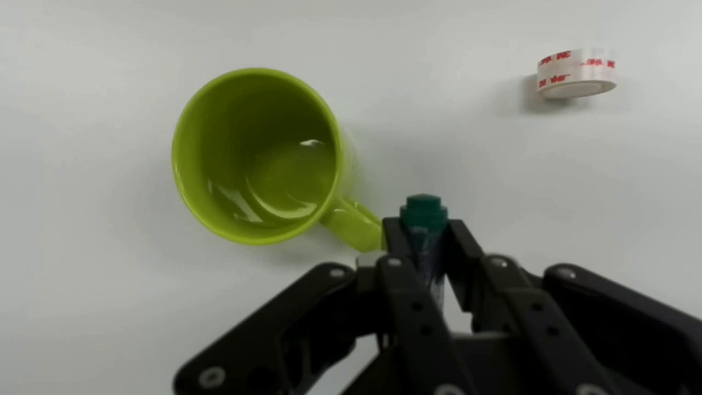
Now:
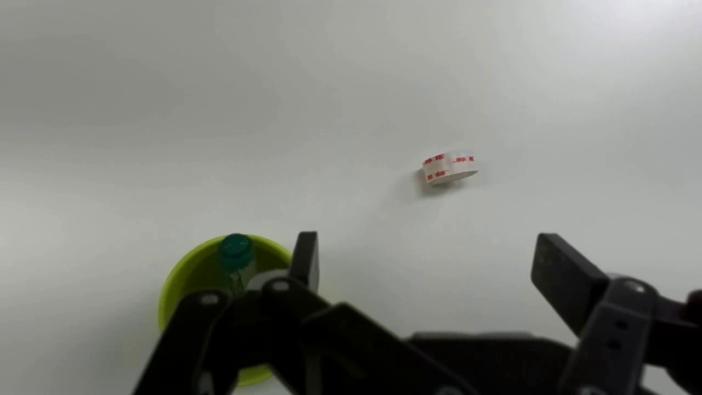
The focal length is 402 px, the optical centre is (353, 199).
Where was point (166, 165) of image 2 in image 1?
[231, 26]
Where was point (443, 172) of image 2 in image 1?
[563, 77]
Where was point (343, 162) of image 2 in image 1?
[431, 51]
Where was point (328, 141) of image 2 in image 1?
[419, 21]
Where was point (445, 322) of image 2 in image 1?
hidden
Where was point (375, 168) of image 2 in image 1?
[472, 65]
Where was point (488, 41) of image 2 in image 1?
out of view
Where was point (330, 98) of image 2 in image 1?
out of view
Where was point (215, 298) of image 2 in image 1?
on the gripper
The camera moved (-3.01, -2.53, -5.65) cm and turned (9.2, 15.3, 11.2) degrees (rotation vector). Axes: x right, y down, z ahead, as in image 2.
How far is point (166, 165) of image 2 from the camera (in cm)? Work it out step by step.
In image 1: (231, 26)
Lens distortion: small
With the camera's turn undone = (231, 26) rotated by (-9.2, -15.3, -11.2) degrees = (82, 120)
Shift in x = 82 − 166 = -84 px
Pixels from centre = 82 − 353 = -271 px
Depth = (focal length × move right − pixels from centre × move ahead) / shift = (402 × (-3.01) − (-271) × (-5.65)) / (-84) = (-1210.02 − 1531.15) / (-84) = -2741.17 / (-84) = 32.6 cm
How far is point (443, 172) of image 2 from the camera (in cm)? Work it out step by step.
In image 1: (563, 77)
Lens distortion: small
With the camera's turn undone = (563, 77) rotated by (-9.2, -15.3, -11.2) degrees = (418, 128)
Shift in y = 128 − 172 = -44 px
Pixels from centre = 128 − 199 = -71 px
Depth = (focal length × move down − pixels from centre × move ahead) / shift = (402 × (-2.53) − (-71) × (-5.65)) / (-44) = (-1017.06 − 401.15) / (-44) = -1418.21 / (-44) = 32.2 cm
